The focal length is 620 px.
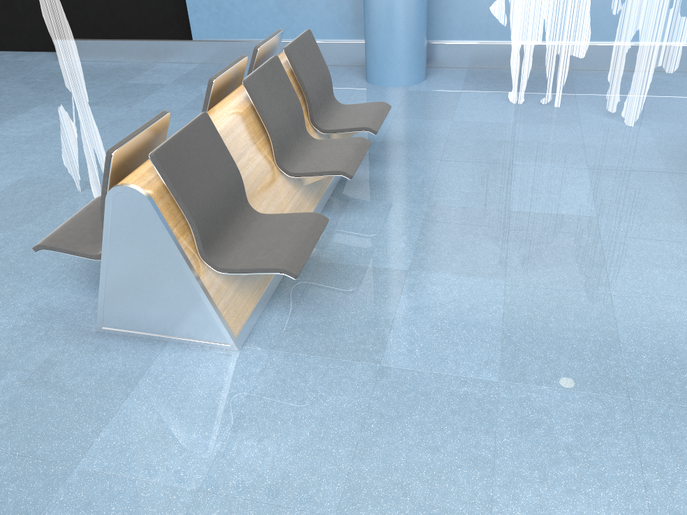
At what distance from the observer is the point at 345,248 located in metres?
3.45

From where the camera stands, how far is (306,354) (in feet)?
8.92

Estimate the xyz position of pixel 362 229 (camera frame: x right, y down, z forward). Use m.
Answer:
(0.11, -0.17, 3.62)

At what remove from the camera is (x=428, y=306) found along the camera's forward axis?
9.71 ft

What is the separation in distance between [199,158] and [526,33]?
339cm

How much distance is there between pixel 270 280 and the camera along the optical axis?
312 centimetres

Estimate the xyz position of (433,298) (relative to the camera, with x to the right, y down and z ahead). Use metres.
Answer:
(0.44, 0.20, 3.02)

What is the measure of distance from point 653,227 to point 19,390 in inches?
130

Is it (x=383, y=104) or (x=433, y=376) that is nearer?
(x=433, y=376)

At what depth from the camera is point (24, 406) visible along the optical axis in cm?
254

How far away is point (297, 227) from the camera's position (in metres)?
2.85

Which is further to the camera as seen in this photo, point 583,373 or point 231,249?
point 231,249

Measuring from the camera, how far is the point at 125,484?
86.1 inches

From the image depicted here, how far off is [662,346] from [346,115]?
2.40 metres

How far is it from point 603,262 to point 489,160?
4.55 feet

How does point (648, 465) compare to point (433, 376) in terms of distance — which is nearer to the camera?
point (648, 465)

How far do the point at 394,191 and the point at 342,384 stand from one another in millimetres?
1773

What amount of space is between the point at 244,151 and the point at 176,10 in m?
4.75

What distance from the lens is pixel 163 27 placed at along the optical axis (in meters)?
7.22

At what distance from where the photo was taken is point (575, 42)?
4854 mm

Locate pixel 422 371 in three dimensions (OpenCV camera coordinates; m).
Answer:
(0.33, 0.48, 2.59)

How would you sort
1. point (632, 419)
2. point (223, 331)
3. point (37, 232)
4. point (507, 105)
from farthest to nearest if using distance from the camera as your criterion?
point (507, 105) → point (37, 232) → point (223, 331) → point (632, 419)

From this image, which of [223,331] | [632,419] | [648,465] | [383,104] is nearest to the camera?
[648,465]
